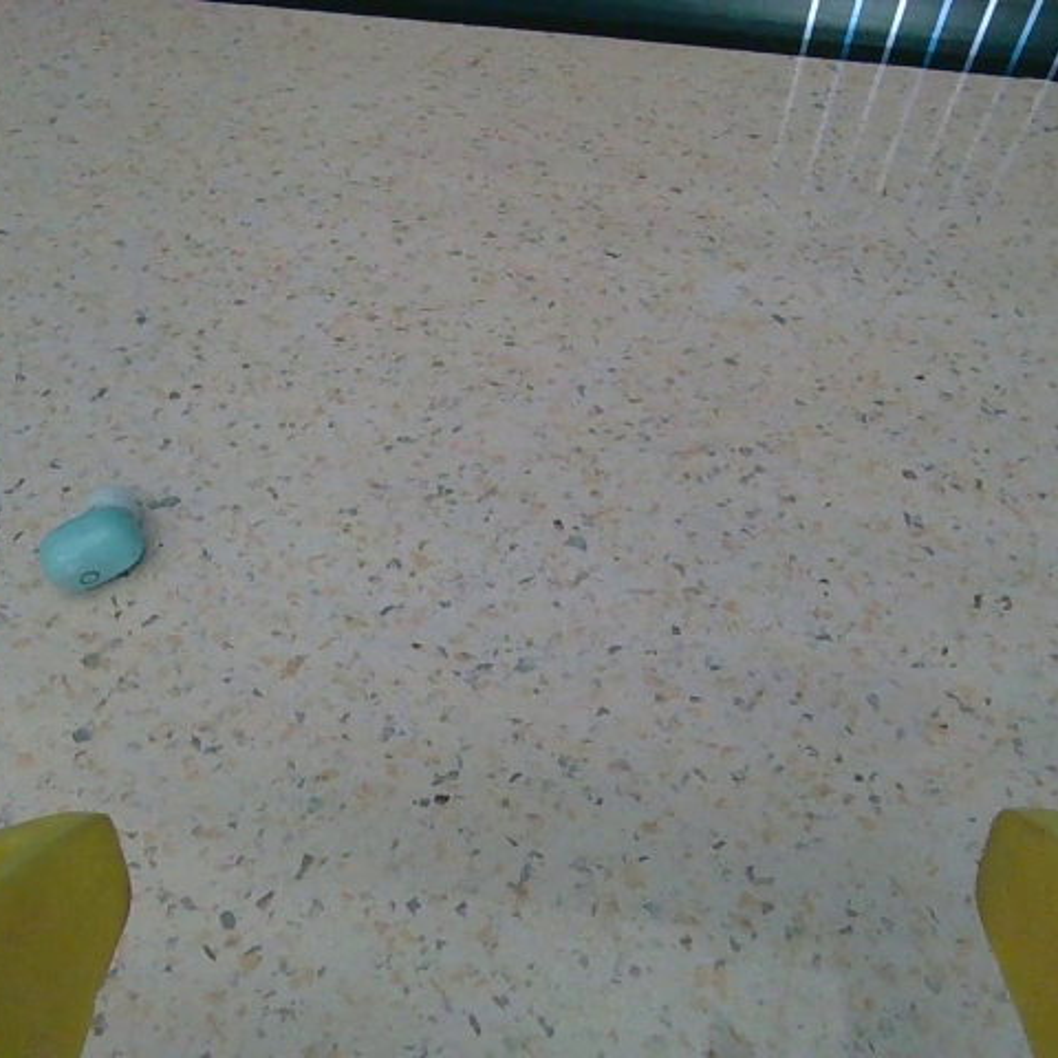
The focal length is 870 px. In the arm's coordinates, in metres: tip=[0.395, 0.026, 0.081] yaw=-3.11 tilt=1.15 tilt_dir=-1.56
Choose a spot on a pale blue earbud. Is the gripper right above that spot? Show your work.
Pale blue earbud: pixel (93, 545)
Spot straight below the gripper: (529, 999)
Error right in the picture ≈ -0.096 m
Error up in the picture ≈ 0.086 m
Picture right, in the arm's axes = (cos(yaw), sin(yaw)) = (cos(-3.11), sin(-3.11)) = (-1.000, -0.032)
Picture up, in the arm's axes = (-sin(yaw), cos(yaw)) = (0.032, -1.000)
Move = error right · picture right + error up · picture up = -0.096 · (-1.000, -0.032) + 0.086 · (0.032, -1.000) = (0.099, -0.083) m
Target = tip + move = (0.395, 0.026) + (0.099, -0.083) = (0.494, -0.057) m
Length of the move = √(0.099² + (-0.083)²) = 0.129 m
Lined up (within 0.02 m)? 0.129 ≥ 0.02, so no
